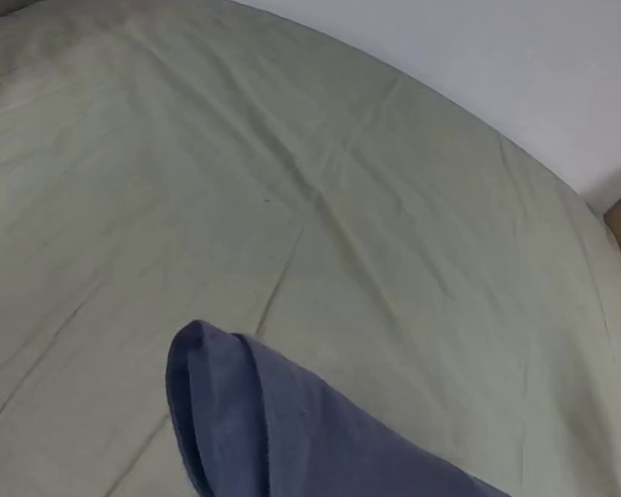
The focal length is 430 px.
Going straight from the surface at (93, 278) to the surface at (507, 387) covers thirty-five centimetres.
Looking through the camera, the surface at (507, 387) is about thirty-five centimetres away.
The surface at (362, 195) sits forty-five centimetres from the camera.
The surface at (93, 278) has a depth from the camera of twenty-five centimetres.
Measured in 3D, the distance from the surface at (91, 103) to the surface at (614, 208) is one hundred thirty-seven centimetres.
